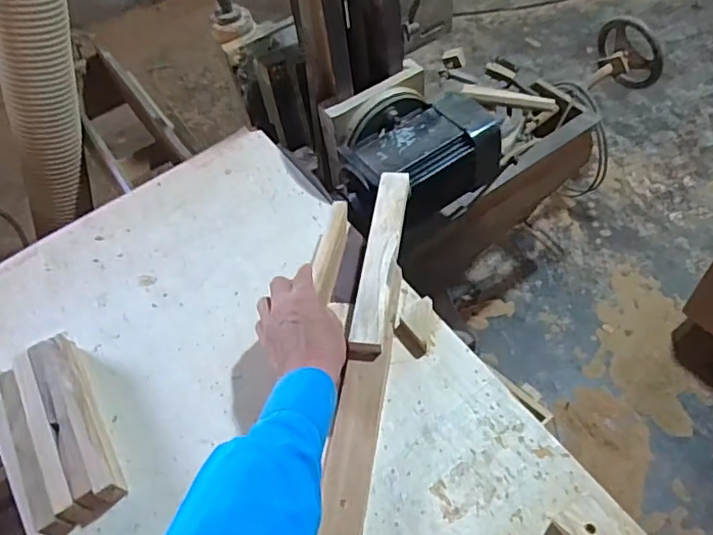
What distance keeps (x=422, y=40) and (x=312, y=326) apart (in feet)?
2.974

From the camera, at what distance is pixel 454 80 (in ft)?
4.630

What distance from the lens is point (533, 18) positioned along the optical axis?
8.227ft

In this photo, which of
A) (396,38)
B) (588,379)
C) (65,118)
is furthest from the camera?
(588,379)

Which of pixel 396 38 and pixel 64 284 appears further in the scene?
pixel 396 38

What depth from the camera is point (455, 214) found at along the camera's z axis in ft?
3.887

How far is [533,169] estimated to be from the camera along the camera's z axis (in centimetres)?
133.2

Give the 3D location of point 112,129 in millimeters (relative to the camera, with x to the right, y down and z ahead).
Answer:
(-952, -541, 2264)

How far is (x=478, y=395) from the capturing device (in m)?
0.646

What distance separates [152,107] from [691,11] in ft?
7.133

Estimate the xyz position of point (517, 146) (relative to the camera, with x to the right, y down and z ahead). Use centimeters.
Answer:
(37.4, -28.0, 129.9)

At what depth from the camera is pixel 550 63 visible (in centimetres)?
230.4

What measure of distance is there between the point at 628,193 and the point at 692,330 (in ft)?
1.764

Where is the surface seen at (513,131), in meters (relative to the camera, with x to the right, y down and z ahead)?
(0.365, -0.316, 1.300)

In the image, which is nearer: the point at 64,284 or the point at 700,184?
the point at 64,284

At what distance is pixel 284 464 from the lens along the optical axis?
1.440ft

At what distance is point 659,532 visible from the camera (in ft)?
4.336

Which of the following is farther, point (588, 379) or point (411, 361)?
point (588, 379)

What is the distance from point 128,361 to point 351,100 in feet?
1.817

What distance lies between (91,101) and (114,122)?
887 millimetres

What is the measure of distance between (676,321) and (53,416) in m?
1.592

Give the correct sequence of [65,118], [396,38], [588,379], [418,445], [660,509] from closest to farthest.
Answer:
[418,445], [396,38], [65,118], [660,509], [588,379]

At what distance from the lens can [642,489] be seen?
1.387 meters
